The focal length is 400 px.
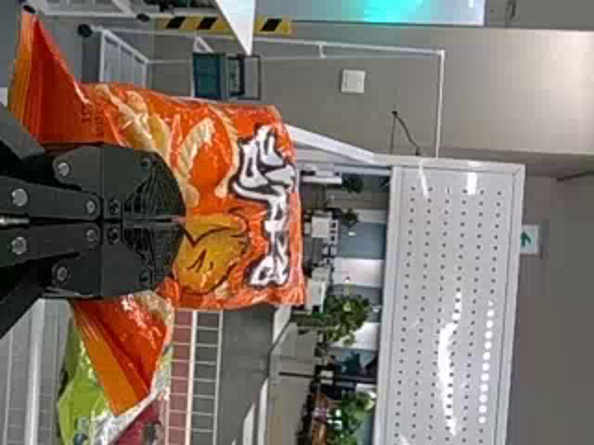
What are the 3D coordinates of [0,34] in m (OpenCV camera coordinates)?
(-1.026, -0.655, 1.441)

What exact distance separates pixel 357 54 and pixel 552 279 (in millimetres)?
2073

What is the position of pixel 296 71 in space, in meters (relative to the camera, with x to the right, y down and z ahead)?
(-0.002, -0.847, 2.247)

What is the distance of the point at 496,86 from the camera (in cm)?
207.7

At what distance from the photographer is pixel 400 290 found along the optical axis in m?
0.587

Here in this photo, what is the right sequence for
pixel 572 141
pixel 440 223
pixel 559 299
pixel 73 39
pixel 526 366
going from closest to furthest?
1. pixel 440 223
2. pixel 73 39
3. pixel 572 141
4. pixel 559 299
5. pixel 526 366

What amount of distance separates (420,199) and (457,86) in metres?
1.815

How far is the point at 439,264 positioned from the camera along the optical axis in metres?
0.579

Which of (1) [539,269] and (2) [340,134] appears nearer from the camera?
(2) [340,134]

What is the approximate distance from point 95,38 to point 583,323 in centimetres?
308.6

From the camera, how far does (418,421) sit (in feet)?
1.965

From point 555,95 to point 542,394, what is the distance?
208.2 cm

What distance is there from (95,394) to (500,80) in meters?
2.298

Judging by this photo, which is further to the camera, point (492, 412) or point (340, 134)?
point (340, 134)

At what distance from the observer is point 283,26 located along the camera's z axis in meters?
2.233

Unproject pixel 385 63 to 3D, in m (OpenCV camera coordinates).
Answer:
(0.485, -0.870, 2.169)

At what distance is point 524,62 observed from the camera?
2052 mm

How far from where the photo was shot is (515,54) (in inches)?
81.06

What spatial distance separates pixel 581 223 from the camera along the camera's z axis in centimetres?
244.2

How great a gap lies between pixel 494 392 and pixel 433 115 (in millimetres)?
1820

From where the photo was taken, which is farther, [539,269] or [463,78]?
[539,269]

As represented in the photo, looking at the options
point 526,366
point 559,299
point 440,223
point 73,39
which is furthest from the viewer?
point 526,366

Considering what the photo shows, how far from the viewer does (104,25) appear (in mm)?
1969
